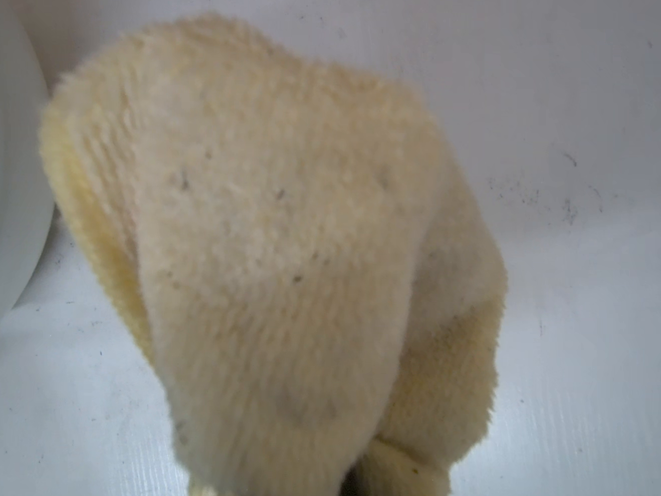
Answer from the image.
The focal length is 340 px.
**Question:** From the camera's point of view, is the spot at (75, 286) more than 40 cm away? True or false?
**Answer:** False.

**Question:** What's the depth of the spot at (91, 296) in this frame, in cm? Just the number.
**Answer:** 22.2

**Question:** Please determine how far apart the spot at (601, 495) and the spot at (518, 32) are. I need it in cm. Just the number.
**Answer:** 24.4

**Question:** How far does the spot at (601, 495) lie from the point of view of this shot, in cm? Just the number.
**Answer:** 19.8

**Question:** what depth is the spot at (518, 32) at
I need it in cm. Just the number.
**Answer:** 20.4

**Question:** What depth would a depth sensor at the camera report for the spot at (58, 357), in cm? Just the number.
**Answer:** 22.4

